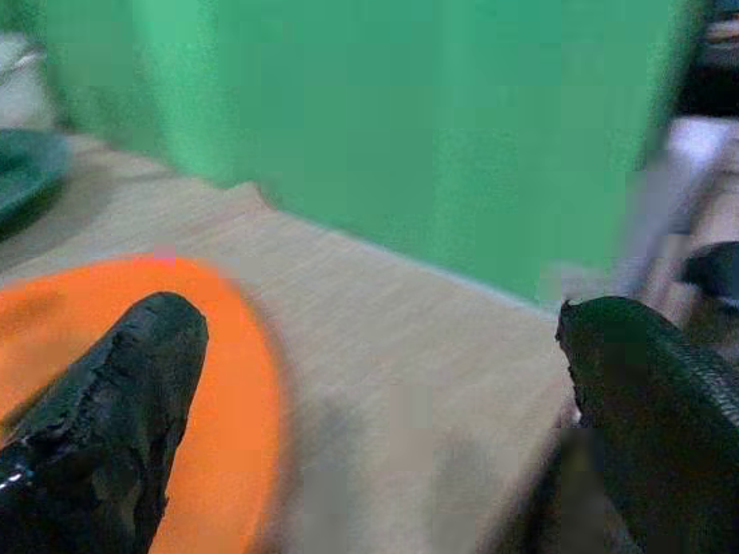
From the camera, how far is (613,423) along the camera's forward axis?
8.5cm

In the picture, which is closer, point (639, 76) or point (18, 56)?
point (639, 76)

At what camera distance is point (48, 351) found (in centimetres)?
24.3

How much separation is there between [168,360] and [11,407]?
0.603 ft

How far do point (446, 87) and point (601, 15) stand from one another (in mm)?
70

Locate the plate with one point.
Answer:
(233, 399)

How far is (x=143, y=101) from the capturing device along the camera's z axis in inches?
16.06

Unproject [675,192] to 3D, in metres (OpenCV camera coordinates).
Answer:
(0.209, -0.058, 0.378)

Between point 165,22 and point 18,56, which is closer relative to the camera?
point 165,22

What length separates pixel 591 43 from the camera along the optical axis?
198 mm

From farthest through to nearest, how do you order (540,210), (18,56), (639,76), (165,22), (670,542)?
1. (18,56)
2. (165,22)
3. (540,210)
4. (639,76)
5. (670,542)

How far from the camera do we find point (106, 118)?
45.5 cm

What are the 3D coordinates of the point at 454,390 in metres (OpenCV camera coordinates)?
(0.035, 0.047, 0.228)

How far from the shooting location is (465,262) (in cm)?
28.3

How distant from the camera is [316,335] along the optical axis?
25.8 centimetres

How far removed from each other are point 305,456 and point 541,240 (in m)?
0.139

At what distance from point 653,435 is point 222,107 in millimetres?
335

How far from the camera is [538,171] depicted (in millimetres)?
233
